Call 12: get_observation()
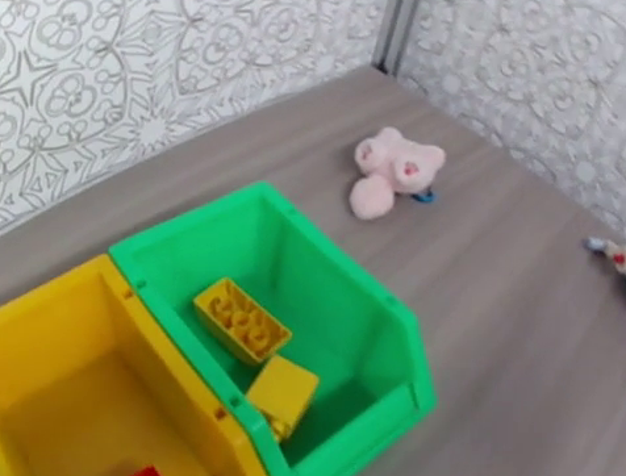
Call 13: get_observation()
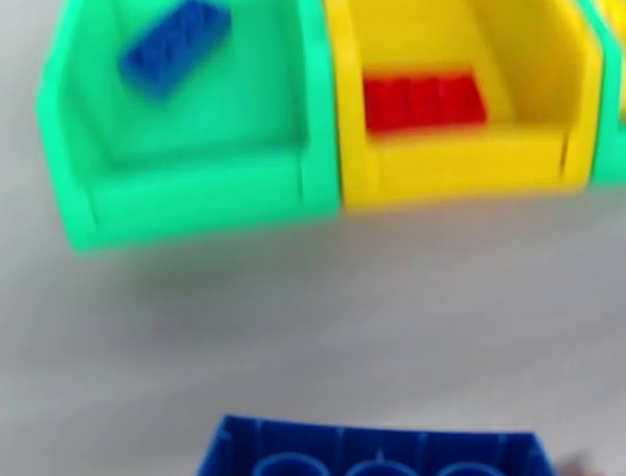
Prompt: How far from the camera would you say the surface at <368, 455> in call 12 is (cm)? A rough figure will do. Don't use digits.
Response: Twenty-nine centimetres.

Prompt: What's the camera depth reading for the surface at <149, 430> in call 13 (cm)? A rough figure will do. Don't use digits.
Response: Twenty-two centimetres.

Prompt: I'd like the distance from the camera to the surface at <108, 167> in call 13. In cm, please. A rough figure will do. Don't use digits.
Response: Twenty-six centimetres.

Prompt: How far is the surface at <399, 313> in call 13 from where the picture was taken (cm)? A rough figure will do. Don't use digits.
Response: Twenty-four centimetres.

